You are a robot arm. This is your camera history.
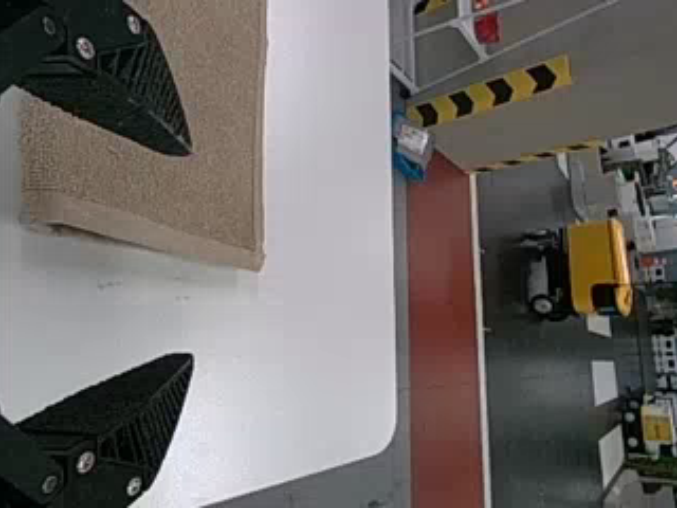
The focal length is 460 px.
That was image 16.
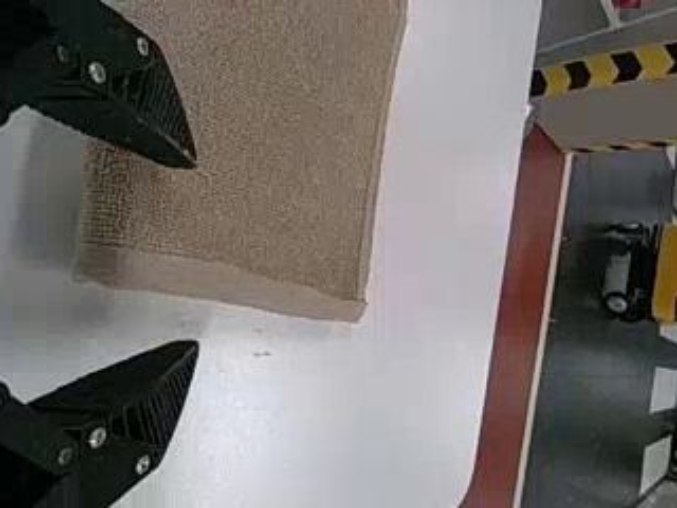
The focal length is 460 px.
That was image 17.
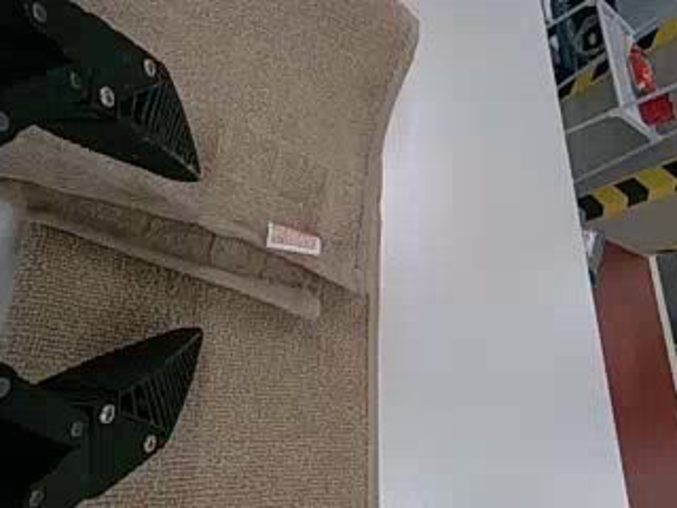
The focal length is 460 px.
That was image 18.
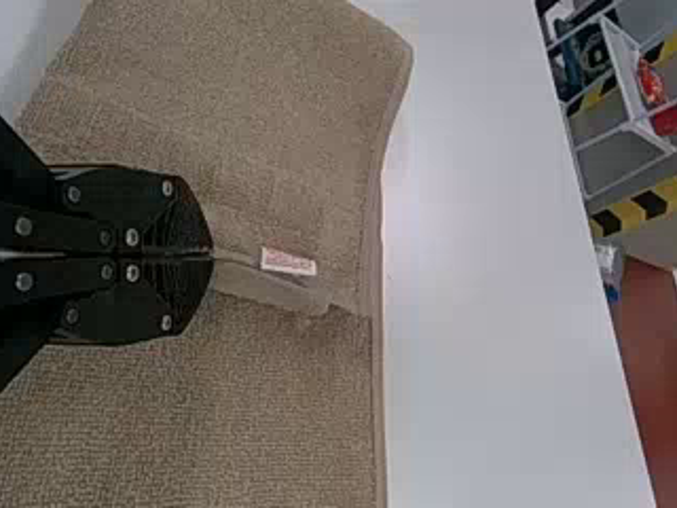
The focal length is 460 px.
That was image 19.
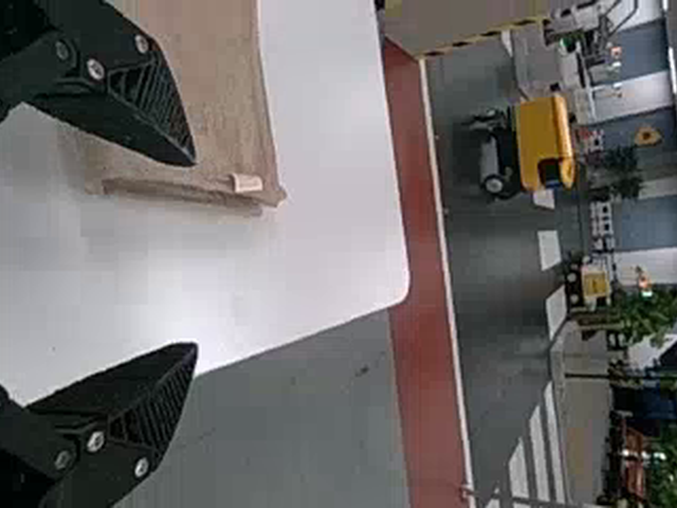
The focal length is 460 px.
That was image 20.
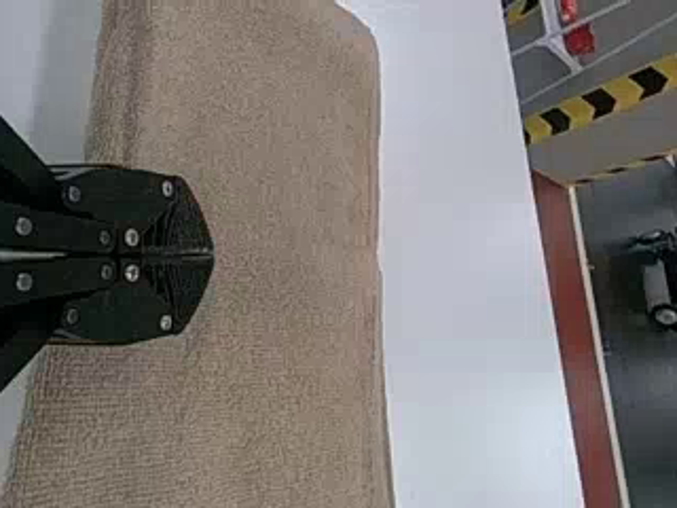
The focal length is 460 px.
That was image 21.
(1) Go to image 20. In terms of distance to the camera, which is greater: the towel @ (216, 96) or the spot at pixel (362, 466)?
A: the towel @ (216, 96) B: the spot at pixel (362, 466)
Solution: B
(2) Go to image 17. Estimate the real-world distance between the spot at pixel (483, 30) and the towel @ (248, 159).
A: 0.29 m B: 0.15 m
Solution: A
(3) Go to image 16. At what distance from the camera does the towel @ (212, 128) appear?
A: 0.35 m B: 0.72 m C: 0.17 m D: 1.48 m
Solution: A
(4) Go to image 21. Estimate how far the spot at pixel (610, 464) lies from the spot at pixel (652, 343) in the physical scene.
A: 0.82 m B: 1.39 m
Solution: B
